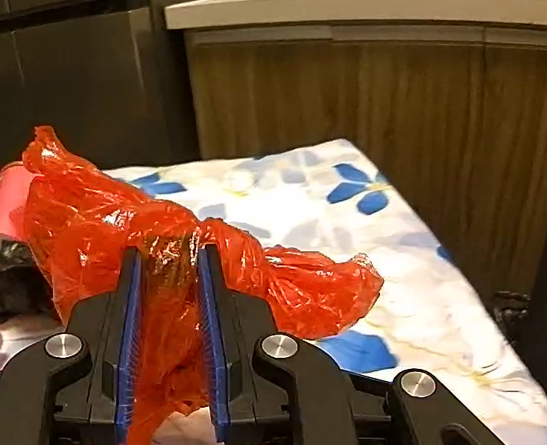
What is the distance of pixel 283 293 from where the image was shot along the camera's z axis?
139 mm

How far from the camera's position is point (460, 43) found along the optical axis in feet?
2.38

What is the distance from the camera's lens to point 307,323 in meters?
0.14

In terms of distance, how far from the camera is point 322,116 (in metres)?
0.89

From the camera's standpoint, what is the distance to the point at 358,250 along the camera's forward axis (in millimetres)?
353

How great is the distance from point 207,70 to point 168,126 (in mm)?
147

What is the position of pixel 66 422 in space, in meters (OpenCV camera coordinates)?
(-0.031, 0.034, 0.063)

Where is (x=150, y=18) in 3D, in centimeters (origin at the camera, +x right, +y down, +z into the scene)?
(-23.6, -40.7, 81.8)

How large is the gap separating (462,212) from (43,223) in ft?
2.89

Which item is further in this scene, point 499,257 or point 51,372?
point 499,257

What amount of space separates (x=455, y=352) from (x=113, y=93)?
0.83m

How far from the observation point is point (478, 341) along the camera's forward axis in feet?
0.86

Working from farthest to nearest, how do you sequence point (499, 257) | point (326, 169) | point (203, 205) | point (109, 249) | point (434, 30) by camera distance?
point (499, 257) → point (434, 30) → point (326, 169) → point (203, 205) → point (109, 249)

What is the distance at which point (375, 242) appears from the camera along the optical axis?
0.36m

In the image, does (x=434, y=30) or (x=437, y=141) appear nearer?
(x=434, y=30)

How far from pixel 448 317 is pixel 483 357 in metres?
0.04

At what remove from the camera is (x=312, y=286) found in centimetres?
14.3
